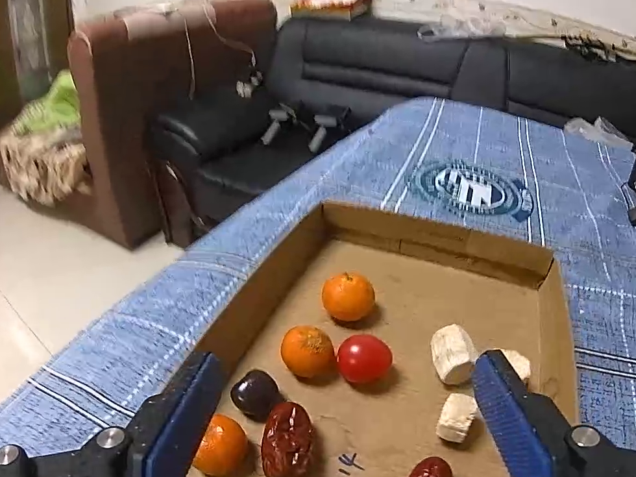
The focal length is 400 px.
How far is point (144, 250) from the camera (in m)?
1.543
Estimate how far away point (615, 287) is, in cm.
31.7
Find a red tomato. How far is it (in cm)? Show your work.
Location: (363, 359)
Endpoints: (337, 358), (392, 358)
Size in pixels = 392 − 337 = 55 px
True size ≈ 3.2 cm
Depth = focal length × true size ÷ size in pixels = 400 × 3.2 ÷ 55 = 23.3 cm
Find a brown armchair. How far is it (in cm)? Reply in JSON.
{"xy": [128, 58], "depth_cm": 112.3}
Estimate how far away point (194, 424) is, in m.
0.084
